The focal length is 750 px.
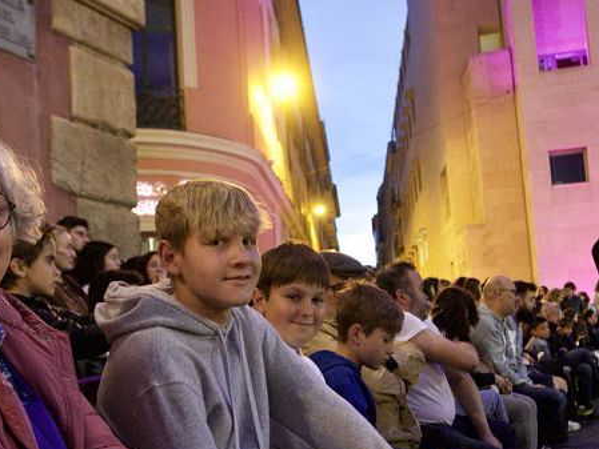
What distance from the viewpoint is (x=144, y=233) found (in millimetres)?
13863

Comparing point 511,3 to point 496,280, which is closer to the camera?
point 496,280

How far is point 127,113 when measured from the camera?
596cm

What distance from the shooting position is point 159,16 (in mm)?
13108

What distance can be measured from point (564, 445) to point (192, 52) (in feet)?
29.7

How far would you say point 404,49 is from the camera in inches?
1789

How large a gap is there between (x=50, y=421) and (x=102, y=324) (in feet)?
1.49

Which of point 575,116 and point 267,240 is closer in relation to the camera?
point 267,240

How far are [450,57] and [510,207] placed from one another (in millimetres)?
6812

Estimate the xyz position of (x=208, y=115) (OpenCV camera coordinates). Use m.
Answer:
(-1.58, -1.85, 13.33)

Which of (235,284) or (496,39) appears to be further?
(496,39)

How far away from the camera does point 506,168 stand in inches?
937

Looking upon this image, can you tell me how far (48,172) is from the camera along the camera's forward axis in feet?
16.9

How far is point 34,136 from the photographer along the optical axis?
16.7 ft

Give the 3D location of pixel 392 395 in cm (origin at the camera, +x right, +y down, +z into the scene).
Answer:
(46, 85, 360)

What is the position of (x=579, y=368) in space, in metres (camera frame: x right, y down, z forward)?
(3.67, 1.90, 9.60)

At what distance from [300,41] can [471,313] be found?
87.4 ft

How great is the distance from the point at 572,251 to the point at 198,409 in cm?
2077

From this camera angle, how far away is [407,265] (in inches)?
203

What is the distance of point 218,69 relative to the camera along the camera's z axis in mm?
13774

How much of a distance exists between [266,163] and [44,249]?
38.7ft

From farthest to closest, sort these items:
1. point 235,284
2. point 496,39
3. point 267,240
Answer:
1. point 496,39
2. point 267,240
3. point 235,284

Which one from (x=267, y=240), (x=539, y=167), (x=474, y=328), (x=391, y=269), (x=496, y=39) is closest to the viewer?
(x=391, y=269)
